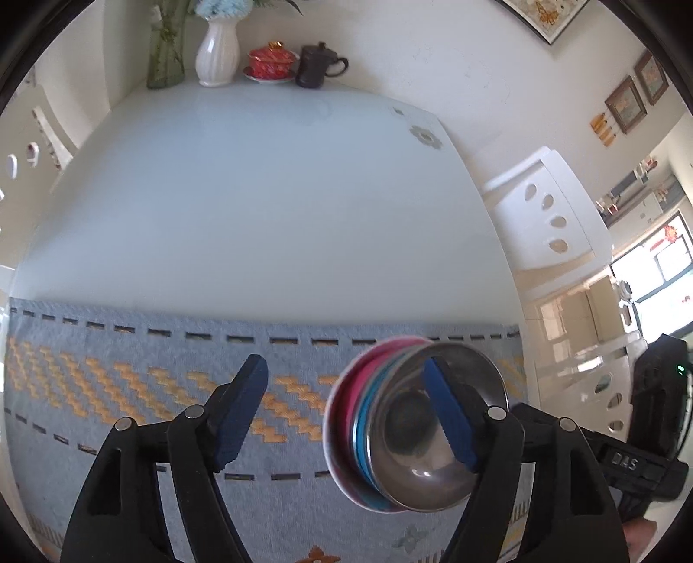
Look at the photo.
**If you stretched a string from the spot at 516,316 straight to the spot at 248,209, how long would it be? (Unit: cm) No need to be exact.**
41

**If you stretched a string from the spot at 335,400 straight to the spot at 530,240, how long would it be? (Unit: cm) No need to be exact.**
64

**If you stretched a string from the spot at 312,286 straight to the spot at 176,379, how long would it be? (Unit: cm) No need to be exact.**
16

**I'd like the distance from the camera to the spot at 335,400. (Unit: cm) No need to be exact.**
16

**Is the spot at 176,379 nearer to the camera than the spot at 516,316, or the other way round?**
spot at 176,379

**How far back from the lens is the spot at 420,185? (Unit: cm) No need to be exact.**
40

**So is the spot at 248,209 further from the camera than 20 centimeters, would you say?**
Yes.

